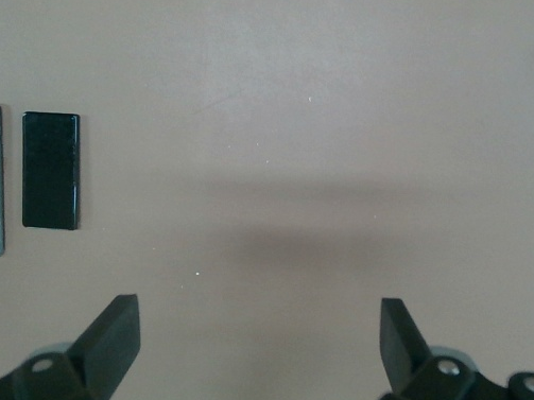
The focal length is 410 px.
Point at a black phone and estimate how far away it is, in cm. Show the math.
Location: (49, 134)
Endpoints: (50, 112), (50, 227)
Span in pixels = 227 - 112 = 115 px
Real span ≈ 15.6 cm
Distance from the camera = focal length × real span / span in pixels = 410 × 15.6 / 115 = 55.6 cm
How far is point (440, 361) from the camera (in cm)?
10.7
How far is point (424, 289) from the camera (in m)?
0.571
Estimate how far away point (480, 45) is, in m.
0.534
